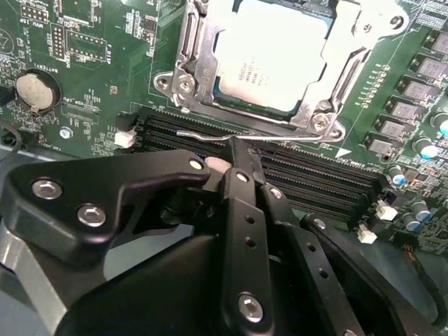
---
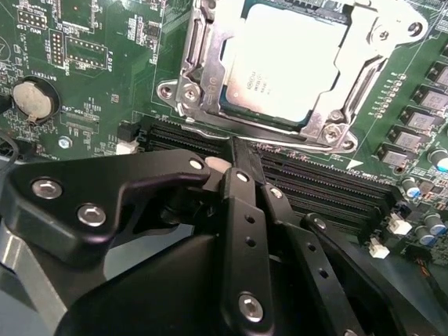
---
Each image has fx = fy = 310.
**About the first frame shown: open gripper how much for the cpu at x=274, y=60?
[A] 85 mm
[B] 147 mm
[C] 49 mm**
C

